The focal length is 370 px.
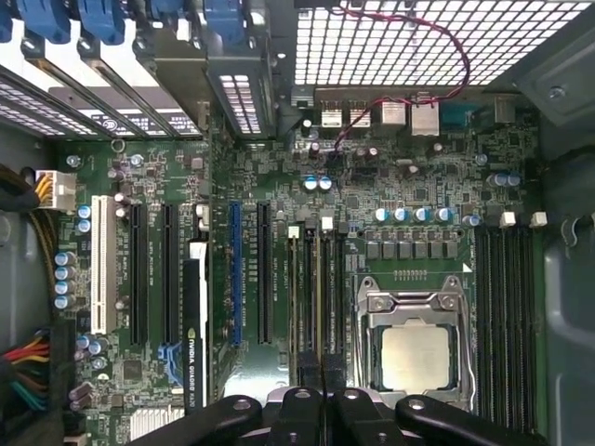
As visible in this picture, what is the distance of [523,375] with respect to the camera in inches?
9.48

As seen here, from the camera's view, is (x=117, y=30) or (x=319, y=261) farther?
(x=319, y=261)

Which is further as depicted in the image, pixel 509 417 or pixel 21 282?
pixel 509 417

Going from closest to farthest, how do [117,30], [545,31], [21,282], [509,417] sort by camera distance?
[117,30] < [545,31] < [21,282] < [509,417]

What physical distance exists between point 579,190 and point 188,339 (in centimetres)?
23.5

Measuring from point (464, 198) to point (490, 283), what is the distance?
0.195ft

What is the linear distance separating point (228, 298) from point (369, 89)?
0.144 metres

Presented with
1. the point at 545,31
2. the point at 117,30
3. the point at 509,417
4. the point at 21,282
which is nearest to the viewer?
the point at 117,30

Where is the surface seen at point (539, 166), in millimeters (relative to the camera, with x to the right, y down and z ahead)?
(163, -41, 243)

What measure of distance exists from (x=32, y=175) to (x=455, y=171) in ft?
0.875

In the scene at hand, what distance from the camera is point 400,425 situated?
9.9 centimetres

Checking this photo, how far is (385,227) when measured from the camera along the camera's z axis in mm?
243

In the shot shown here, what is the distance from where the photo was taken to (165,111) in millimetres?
194

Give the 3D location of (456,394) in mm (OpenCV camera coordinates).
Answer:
(103, 107, 236)

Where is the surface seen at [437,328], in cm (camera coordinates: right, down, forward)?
(9.1, 6.4, 23.5)

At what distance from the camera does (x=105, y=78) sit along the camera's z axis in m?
0.153

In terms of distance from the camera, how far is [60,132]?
222mm

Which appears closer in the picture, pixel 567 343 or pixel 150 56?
pixel 150 56

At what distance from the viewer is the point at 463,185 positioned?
0.806ft

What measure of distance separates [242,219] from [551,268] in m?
0.208

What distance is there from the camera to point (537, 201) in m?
0.247

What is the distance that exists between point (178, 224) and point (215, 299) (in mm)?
83

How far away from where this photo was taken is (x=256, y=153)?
24.4cm
